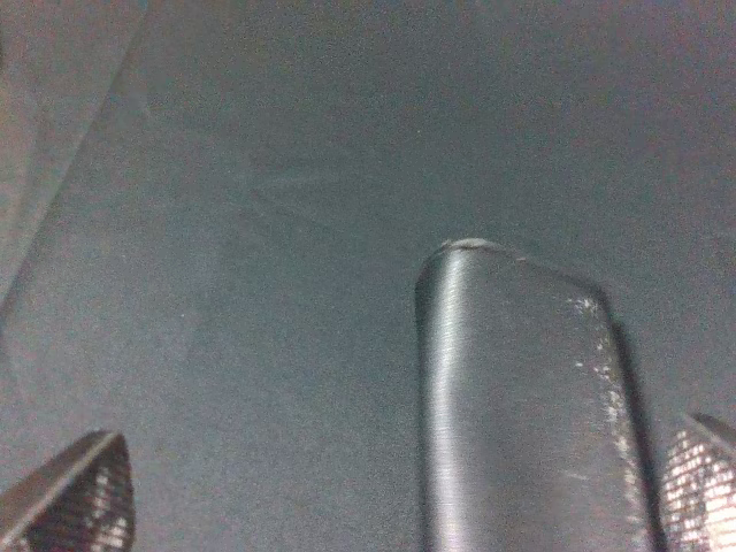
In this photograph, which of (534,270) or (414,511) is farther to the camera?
(534,270)

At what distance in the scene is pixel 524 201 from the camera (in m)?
0.301

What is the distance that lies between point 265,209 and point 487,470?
0.457 feet

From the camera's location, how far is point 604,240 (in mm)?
293

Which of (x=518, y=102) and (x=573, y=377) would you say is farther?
(x=518, y=102)

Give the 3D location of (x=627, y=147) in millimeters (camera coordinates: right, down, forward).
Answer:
(118, -60, 315)

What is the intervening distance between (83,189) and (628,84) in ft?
0.833

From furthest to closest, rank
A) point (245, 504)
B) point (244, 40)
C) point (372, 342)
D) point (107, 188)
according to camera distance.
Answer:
point (244, 40) > point (107, 188) > point (372, 342) > point (245, 504)

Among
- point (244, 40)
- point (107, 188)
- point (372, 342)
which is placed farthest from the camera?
point (244, 40)

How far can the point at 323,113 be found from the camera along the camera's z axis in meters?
0.320

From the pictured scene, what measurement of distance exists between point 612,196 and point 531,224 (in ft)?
0.130

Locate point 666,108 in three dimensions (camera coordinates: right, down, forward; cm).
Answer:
(14.0, -8.0, 32.7)

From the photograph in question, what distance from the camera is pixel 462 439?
249 mm

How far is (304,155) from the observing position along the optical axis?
0.309 m

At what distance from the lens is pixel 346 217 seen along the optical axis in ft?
0.967

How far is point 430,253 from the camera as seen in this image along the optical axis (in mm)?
287

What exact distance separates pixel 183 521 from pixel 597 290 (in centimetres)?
17.9

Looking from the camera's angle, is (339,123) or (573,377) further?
(339,123)

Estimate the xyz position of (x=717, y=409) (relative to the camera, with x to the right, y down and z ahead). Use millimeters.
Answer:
(130, 48, 259)

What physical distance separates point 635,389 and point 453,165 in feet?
0.396

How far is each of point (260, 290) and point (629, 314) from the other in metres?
0.147

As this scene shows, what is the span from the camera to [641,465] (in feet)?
0.812

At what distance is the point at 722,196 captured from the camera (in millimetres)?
305
